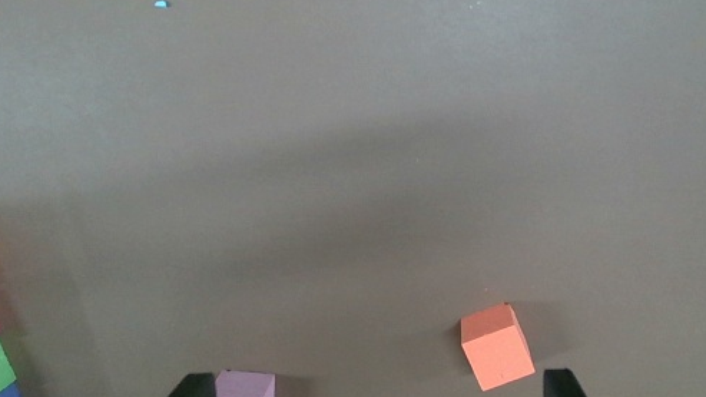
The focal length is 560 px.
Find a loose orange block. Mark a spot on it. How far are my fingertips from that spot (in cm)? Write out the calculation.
Where the fingertips would meet: pixel (382, 377), depth ≈ 16.4 cm
Loose orange block: pixel (496, 347), depth ≈ 57.6 cm
Forward = object depth − fingertip depth = 57.6 − 16.4 = 41.2 cm
Right of the fingertips ≈ 9.1 cm
Down from the fingertips ≈ 11.9 cm
Straight-line distance = √(forward² + right² + down²) = √(41.2² + 9.1² + 11.9²) = 43.8 cm
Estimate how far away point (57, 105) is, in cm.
59.4
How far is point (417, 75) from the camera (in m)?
0.575
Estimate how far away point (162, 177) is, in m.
0.607
